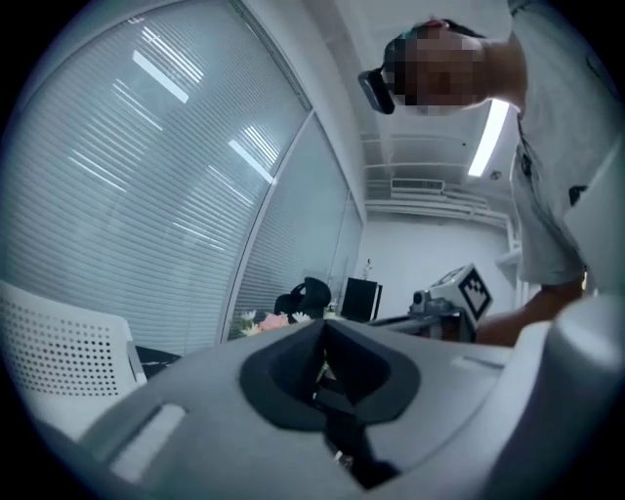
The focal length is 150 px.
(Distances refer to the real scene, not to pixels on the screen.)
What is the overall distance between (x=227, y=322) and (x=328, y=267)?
3.651 feet

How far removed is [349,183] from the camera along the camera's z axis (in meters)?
1.771

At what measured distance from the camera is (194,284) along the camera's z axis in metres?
0.486

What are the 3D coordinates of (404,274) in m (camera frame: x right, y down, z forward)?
(1.522, 0.449, 2.288)

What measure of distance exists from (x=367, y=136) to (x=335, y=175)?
4.458 feet

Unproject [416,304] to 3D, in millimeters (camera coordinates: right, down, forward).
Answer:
(140, 78, 175)

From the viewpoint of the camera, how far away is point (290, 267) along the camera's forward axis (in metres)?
0.997

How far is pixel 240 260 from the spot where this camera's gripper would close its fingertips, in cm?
66.1

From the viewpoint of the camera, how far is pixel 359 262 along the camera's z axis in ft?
8.658

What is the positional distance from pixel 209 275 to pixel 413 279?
271.6 cm

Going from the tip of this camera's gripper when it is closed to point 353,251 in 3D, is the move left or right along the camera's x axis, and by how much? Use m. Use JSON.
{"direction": "right", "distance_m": 0.567}

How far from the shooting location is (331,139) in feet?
4.150

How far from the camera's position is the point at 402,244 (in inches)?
98.05

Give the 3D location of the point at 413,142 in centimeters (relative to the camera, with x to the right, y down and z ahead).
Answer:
(154.6, -170.2, 177.6)

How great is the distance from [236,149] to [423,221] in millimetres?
3126

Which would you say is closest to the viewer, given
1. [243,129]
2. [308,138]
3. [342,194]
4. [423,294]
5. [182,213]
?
[423,294]

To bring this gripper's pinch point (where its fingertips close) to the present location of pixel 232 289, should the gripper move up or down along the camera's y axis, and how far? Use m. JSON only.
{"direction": "down", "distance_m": 0.138}

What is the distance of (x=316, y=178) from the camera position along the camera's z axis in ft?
3.794

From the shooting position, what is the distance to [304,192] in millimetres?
1036

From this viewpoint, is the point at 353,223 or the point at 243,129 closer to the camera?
the point at 243,129

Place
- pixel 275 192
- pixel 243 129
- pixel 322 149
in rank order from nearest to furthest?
pixel 243 129, pixel 275 192, pixel 322 149

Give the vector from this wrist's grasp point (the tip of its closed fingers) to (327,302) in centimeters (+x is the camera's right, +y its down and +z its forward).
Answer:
(6.3, 28.1, 77.5)

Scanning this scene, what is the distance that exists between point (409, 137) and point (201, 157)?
2615mm

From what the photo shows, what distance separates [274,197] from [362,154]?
218.0 centimetres

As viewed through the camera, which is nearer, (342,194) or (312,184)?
(312,184)

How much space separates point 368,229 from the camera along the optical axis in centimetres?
283.9
